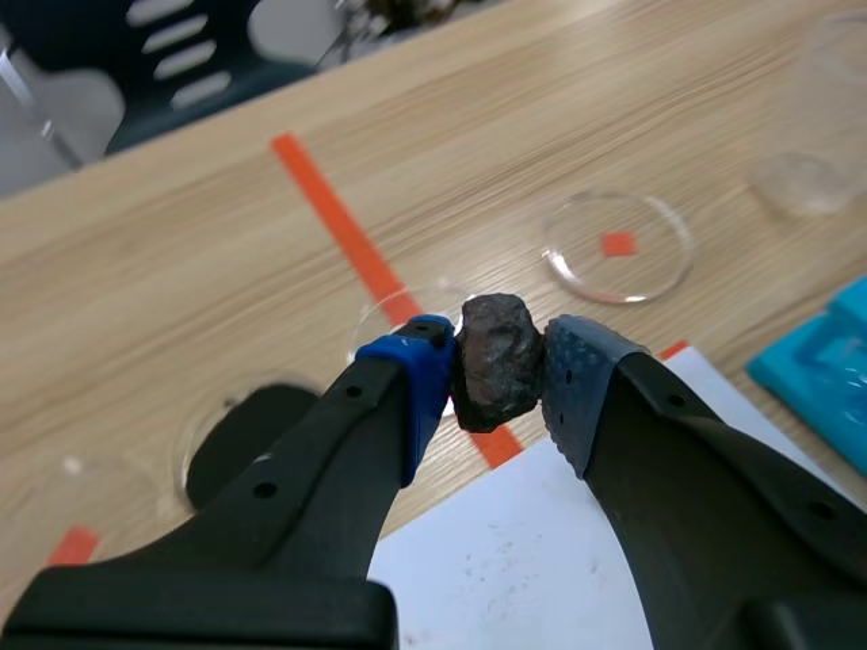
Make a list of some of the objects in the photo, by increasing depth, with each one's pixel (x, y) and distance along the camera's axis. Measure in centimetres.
1. white paper sheet: [524, 557], 24.3 cm
2. orange tape strip: [79, 545], 25.9 cm
3. blue plastic package: [818, 369], 26.9 cm
4. clear glass petri dish: [88, 507], 26.9 cm
5. orange tape strip: [497, 447], 27.3 cm
6. clear plastic cup: [813, 163], 31.4 cm
7. clear glass petri dish: [445, 298], 32.7 cm
8. clear glass petri dish: [604, 247], 33.9 cm
9. black chair: [109, 37], 80.7 cm

